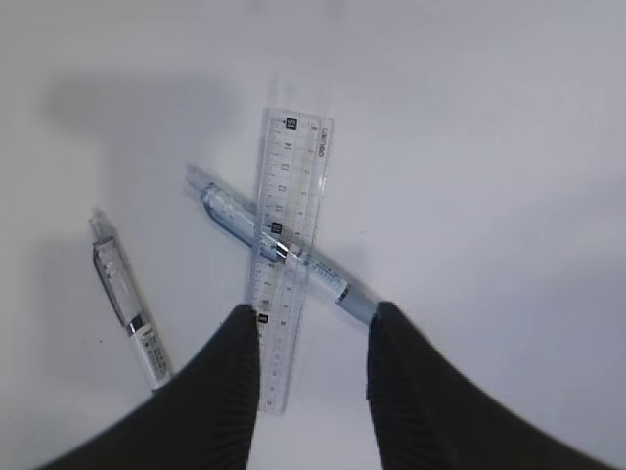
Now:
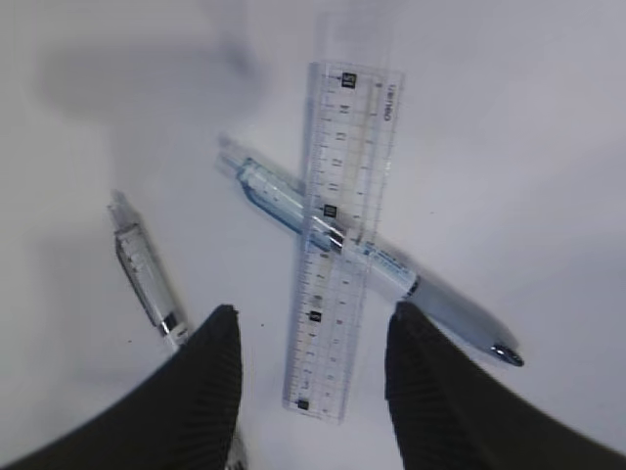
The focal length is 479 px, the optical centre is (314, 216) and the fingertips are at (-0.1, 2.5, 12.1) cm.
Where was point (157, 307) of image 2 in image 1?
[126, 310]
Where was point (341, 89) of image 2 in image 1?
[286, 130]
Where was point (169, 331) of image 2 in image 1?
[135, 331]
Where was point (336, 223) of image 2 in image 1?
[281, 238]
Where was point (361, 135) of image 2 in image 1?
[301, 167]
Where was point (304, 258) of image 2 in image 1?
[254, 268]
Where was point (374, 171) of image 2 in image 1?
[311, 196]
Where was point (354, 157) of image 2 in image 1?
[296, 184]
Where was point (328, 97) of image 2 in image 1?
[275, 136]
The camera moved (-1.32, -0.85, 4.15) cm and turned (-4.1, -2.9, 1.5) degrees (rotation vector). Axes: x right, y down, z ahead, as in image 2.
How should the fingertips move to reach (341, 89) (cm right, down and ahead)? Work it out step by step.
Match in image 1: (286, 130)
Lens distortion: small
Without the rotation = (286, 130) rotated by (4.1, 2.9, -1.5) degrees = (307, 95)
Disparity in x = 307 - 341 = -34 px
Pixels from centre = 307 - 314 = -7 px
Depth = (focal length * move right - pixels from centre * move ahead) / disparity = (479 * (-1.32) - (-7) * 4.15) / (-34) = (-632.28 - (-29.05)) / (-34) = -603.23 / (-34) = 17.7 cm
Right of the camera = (x - centre x) * depth / focal length = (341 - 314) * 17.7 / 479 = 1.0 cm
Down from the camera = (y - centre y) * depth / focal length = (89 - 216) * 17.7 / 479 = -4.7 cm
Offset = (right, down, depth) - fingertips = (1.0, -4.7, 17.7) - (-0.1, 2.5, 12.1) = (1.1, -7.2, 5.6) cm
Between the fingers? no
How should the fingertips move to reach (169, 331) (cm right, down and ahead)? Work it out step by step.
Match in image 1: (135, 331)
Lens distortion: small
Without the rotation = (135, 331) rotated by (4.1, 2.9, -1.5) degrees = (167, 298)
Disparity in y = 298 - 331 = -33 px
Pixels from centre = 298 - 216 = 82 px
Depth = (focal length * move down - pixels from centre * move ahead) / disparity = (479 * (-0.85) - 82 * 4.15) / (-33) = (-407.15 - 340.3) / (-33) = -747.45 / (-33) = 22.7 cm
Right of the camera = (x - centre x) * depth / focal length = (169 - 314) * 22.7 / 479 = -6.9 cm
Down from the camera = (y - centre y) * depth / focal length = (331 - 216) * 22.7 / 479 = 5.4 cm
Offset = (right, down, depth) - fingertips = (-6.9, 5.4, 22.7) - (-0.1, 2.5, 12.1) = (-6.8, 2.9, 10.6) cm
Between the fingers? no
